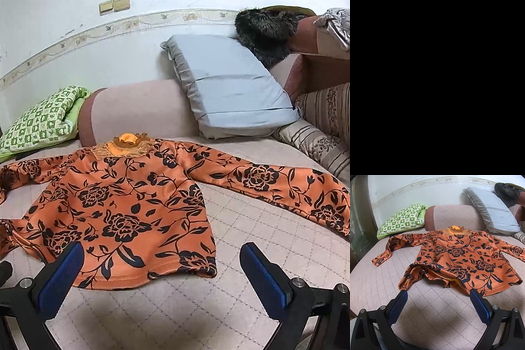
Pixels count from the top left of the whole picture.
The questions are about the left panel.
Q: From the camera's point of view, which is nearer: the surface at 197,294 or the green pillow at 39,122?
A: The surface at 197,294
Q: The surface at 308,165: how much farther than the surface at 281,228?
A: 176 millimetres
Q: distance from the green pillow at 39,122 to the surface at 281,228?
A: 900 millimetres
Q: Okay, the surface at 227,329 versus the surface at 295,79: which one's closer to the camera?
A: The surface at 227,329
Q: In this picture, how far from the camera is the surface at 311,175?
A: 306 millimetres
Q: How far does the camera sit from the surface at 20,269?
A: 196 millimetres
